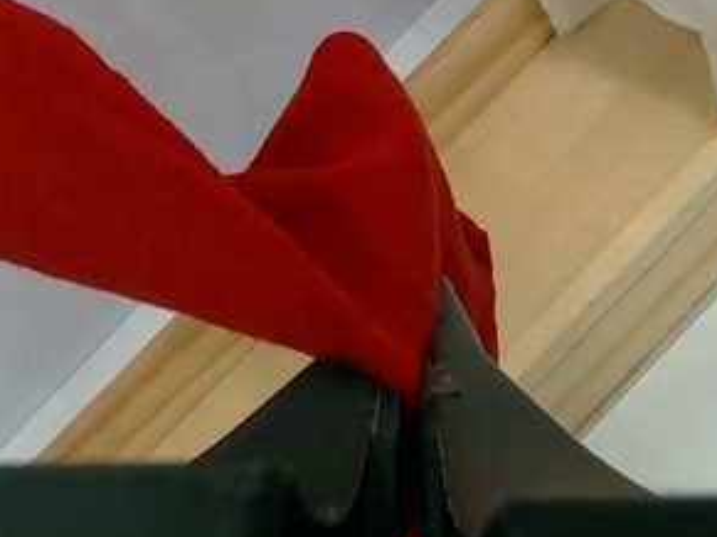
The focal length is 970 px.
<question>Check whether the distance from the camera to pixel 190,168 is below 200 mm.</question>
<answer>yes</answer>
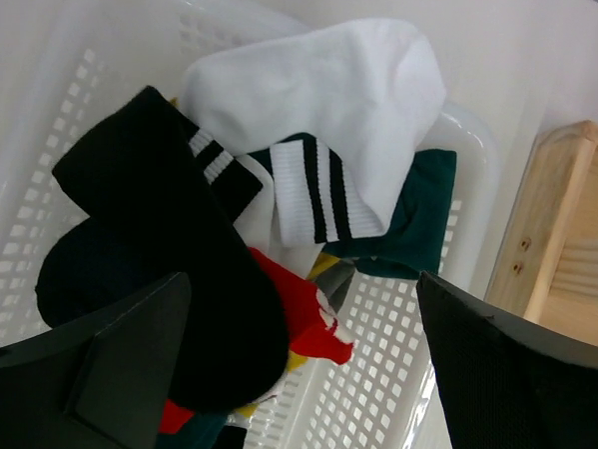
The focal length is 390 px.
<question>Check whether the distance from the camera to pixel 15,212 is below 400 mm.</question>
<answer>yes</answer>
